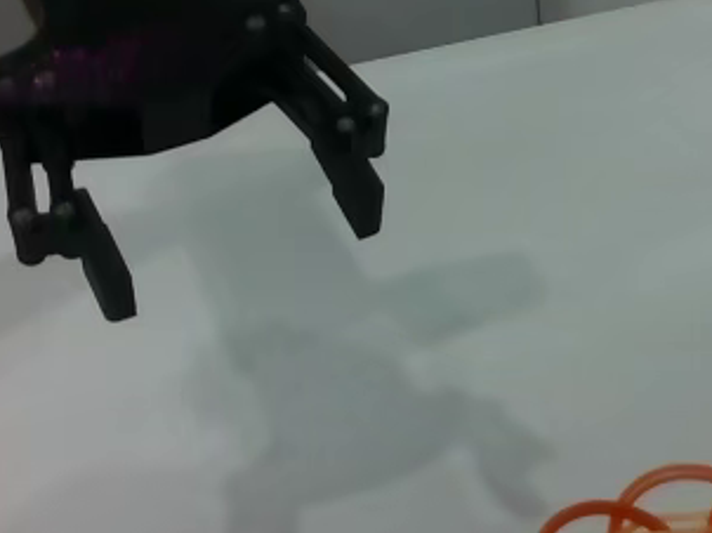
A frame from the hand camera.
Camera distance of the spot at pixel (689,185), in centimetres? roughly 62.9 centimetres
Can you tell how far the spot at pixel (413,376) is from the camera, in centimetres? roughly 52.5 centimetres
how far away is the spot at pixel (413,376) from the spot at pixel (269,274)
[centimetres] roughly 11.0 centimetres
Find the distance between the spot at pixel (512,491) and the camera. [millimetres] roughly 457 millimetres
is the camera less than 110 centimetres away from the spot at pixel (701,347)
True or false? true
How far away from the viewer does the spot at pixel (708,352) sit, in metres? roughly 0.510 metres
